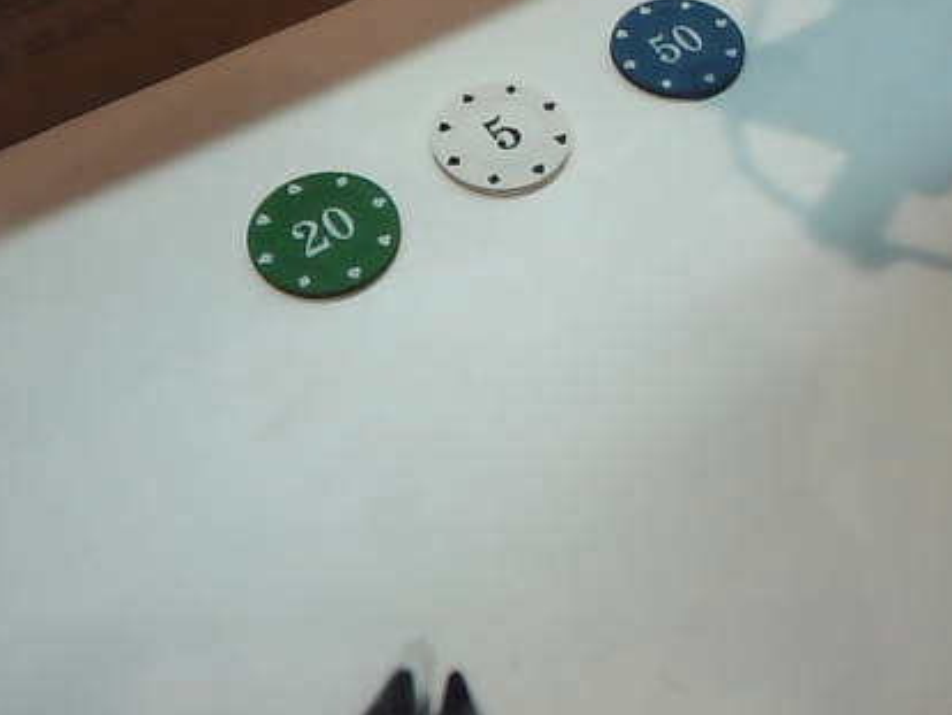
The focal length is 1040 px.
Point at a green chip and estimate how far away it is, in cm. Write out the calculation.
Location: (325, 235)
Endpoints: (249, 254), (398, 216)
Span in the image = √((398 - 249)² + (254 - 216)²) = 154 px
Actual span ≈ 3.8 cm
Distance = focal length · actual span / span in the image = 1040 · 3.8 / 154 = 25.7 cm
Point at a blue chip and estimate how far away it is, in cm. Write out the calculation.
Location: (677, 47)
Endpoints: (610, 48), (743, 48)
Span in the image = 743 - 610 = 133 px
Actual span ≈ 3.8 cm
Distance = focal length · actual span / span in the image = 1040 · 3.8 / 133 = 29.7 cm
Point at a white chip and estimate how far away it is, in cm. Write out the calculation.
Location: (502, 134)
Endpoints: (433, 139), (571, 139)
Span in the image = 571 - 433 = 138 px
Actual span ≈ 3.7 cm
Distance = focal length · actual span / span in the image = 1040 · 3.7 / 138 = 27.9 cm
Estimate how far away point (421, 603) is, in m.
0.21
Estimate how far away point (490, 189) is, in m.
0.27
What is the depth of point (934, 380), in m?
0.24
